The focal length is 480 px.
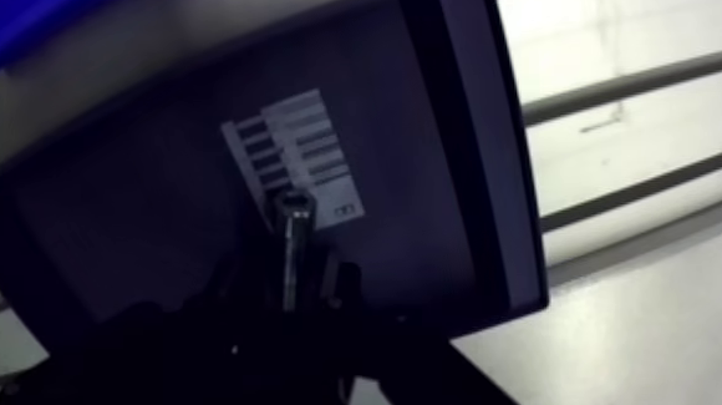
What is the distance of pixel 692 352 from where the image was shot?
0.223m

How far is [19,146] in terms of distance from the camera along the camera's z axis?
6.23 inches

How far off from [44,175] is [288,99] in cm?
10.5

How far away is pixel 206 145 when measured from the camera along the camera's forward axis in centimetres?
15.9

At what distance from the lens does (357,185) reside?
0.169m

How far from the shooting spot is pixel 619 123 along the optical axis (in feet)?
0.554

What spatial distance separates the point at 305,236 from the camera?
0.555ft

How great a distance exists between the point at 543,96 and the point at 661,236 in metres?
0.097

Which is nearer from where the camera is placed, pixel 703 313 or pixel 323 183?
pixel 323 183

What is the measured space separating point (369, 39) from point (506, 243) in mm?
82

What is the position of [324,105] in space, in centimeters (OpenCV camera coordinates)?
(-1.2, -3.2, 15.5)

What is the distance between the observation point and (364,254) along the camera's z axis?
18.3cm

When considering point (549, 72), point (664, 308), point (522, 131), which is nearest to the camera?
point (522, 131)

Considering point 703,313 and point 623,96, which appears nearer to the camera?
point 623,96

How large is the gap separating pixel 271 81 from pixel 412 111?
47mm

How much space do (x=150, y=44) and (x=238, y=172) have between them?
56 millimetres

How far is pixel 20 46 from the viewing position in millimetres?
122

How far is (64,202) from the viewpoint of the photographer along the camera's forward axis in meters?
0.166

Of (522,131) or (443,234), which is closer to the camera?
(522,131)

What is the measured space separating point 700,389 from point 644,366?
0.258 feet

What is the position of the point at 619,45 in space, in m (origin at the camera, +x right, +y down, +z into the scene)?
(0.096, -0.060, 0.153)

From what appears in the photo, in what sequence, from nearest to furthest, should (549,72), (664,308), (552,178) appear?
1. (549,72)
2. (552,178)
3. (664,308)

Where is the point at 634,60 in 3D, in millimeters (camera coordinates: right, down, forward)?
(104, -56, 156)
